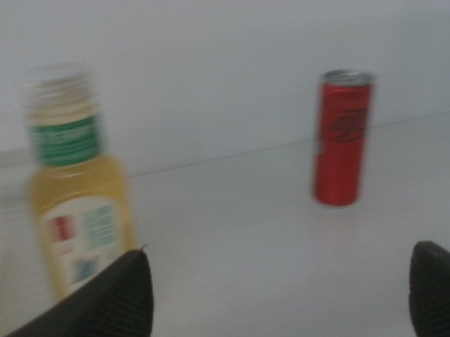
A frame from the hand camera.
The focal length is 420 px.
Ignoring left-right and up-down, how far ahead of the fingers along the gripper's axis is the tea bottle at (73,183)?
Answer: About 15.3 cm
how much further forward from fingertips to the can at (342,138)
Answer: About 31.9 cm
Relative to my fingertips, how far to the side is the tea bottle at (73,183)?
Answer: Left 12.8 cm
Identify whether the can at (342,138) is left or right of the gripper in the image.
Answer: Right
